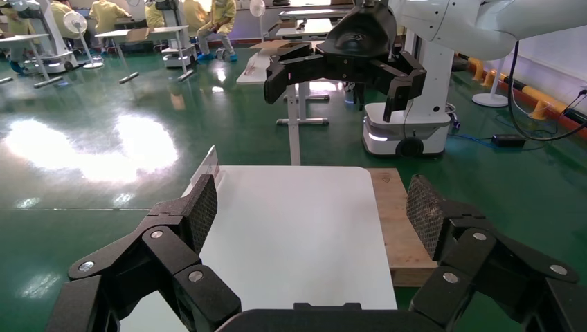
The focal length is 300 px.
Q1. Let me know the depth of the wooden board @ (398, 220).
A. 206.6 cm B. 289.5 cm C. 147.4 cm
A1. C.

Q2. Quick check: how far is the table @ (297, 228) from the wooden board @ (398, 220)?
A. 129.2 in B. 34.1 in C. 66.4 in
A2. B.

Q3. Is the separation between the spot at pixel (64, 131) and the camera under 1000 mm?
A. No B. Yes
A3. A.

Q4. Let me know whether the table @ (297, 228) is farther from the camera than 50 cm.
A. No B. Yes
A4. B.

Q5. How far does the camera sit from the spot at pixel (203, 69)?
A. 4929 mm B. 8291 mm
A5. A.

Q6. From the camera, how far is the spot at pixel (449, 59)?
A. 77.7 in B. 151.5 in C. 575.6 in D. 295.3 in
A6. A.

